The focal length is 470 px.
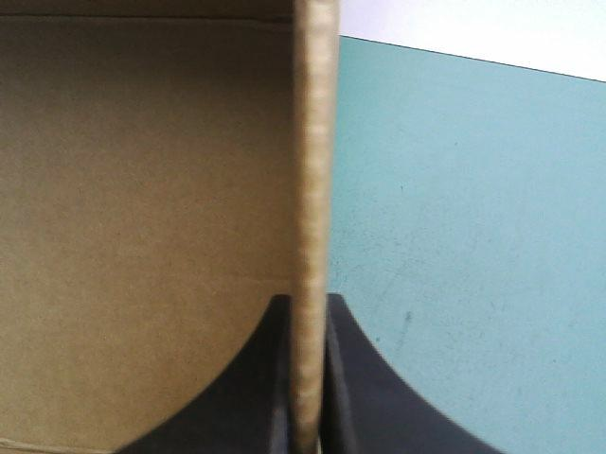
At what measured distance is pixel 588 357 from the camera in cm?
42.8

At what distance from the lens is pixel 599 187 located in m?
0.511

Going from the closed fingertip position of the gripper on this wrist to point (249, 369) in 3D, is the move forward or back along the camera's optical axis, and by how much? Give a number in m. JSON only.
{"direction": "back", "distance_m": 0.039}

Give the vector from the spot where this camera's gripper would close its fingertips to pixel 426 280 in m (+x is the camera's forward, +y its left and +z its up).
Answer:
(0.352, -0.125, -0.044)

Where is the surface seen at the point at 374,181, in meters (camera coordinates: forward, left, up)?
(0.536, -0.083, 0.028)

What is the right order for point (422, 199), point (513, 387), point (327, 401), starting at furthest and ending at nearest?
point (422, 199)
point (513, 387)
point (327, 401)

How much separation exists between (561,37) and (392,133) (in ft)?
0.811

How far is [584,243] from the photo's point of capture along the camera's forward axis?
1.580 ft

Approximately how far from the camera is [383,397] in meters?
0.075

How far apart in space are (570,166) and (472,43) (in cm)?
20.5

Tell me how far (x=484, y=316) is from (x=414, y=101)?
0.275 metres

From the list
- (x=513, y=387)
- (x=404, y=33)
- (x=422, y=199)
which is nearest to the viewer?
(x=513, y=387)

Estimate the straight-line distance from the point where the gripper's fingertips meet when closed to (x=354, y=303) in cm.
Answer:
35.7

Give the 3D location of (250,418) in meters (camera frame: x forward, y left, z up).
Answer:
(0.068, 0.007, -0.031)

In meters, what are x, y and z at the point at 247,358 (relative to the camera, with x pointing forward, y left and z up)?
(0.087, 0.010, -0.028)

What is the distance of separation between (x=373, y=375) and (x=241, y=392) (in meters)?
0.023

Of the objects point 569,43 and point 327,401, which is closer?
point 327,401

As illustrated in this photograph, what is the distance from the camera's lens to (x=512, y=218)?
1.645 ft

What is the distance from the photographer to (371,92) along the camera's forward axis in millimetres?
601

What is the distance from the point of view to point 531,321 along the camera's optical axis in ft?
1.470

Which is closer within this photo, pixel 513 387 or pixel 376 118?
pixel 513 387

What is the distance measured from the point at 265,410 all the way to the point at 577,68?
66.2cm

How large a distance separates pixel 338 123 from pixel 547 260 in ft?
0.909

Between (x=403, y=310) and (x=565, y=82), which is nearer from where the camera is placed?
(x=403, y=310)

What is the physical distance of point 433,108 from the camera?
0.581 metres

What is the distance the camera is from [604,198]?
50.5cm

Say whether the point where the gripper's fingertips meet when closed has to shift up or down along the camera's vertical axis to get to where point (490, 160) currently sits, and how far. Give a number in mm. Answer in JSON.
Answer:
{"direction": "up", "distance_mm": 83}
